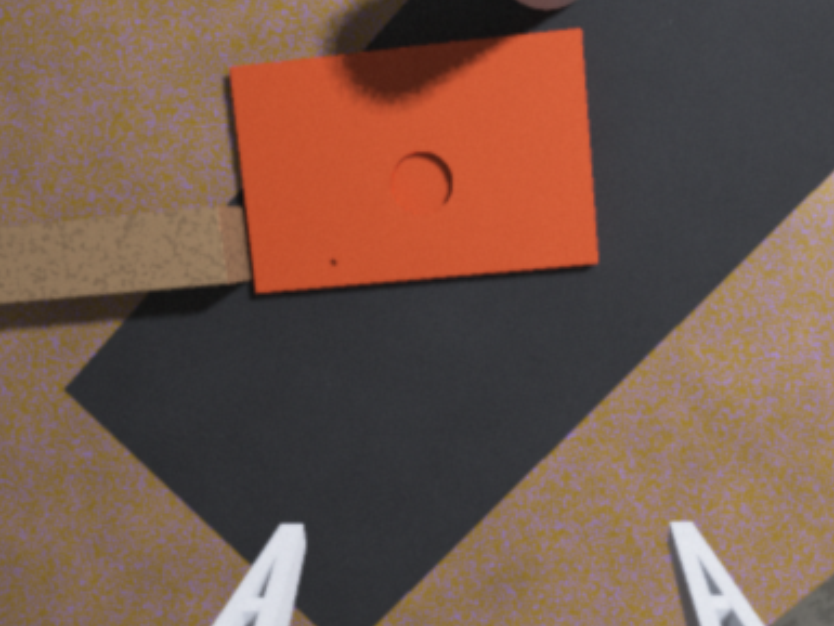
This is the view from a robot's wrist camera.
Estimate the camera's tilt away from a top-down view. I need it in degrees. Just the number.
10
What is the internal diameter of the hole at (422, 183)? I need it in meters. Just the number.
0.033
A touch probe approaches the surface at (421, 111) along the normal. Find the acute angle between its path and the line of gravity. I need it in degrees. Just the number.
0
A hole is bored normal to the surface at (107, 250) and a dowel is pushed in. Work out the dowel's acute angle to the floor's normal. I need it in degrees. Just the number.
0
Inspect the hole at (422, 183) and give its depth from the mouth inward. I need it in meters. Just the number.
0.006
